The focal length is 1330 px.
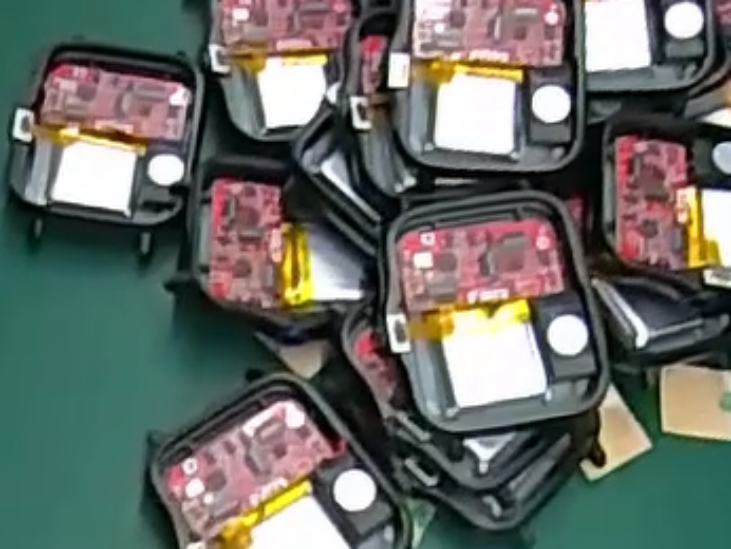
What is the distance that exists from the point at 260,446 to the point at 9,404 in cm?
5.0

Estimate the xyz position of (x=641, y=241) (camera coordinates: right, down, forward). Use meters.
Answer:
(0.053, -0.006, 0.258)

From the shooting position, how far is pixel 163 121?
28.3 centimetres

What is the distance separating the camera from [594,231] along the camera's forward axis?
26.0cm

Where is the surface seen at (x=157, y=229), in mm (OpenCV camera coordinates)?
(-42, -9, 269)

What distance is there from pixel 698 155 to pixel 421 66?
0.059m

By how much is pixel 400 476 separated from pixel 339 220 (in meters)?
0.054

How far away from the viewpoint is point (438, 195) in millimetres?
256

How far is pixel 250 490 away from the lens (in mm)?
247

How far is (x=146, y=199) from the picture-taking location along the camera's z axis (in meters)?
0.272

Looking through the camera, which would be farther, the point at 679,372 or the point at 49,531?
the point at 679,372

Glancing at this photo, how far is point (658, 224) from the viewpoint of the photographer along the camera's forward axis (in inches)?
10.28

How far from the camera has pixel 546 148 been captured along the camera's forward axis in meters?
0.260

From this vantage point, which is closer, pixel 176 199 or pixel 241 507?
pixel 241 507

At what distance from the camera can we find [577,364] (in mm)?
244

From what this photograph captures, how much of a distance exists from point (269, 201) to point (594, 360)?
74 mm

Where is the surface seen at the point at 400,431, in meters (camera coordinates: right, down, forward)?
(0.006, 0.028, 0.242)

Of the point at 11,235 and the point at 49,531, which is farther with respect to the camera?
the point at 11,235

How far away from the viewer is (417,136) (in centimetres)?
26.0

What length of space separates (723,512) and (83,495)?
12.3 centimetres

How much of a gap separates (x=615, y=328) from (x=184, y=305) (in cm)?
8.3
